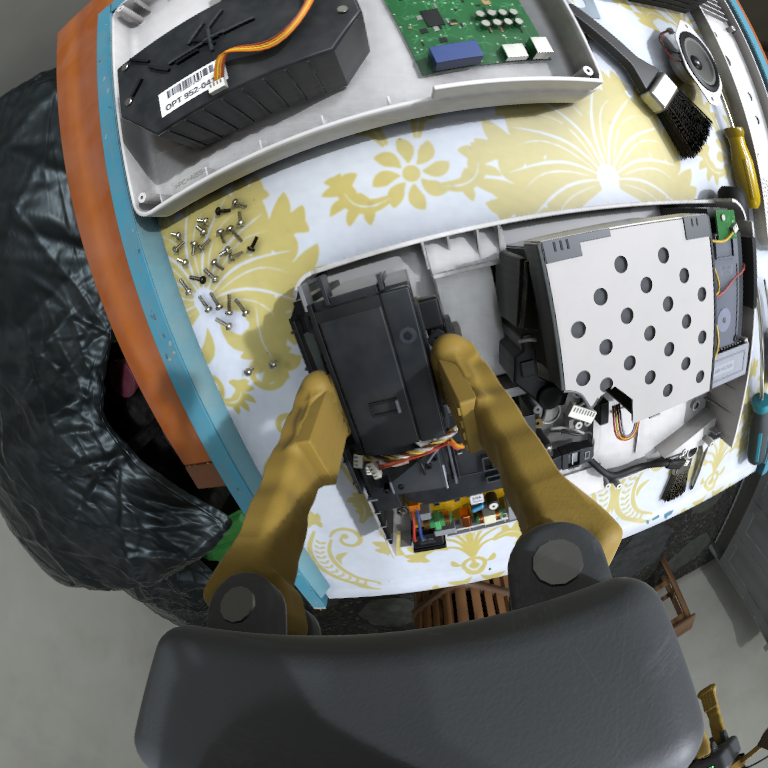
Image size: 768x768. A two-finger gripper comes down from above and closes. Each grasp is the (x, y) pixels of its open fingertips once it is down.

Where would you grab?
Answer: [[666, 23], [701, 114]]

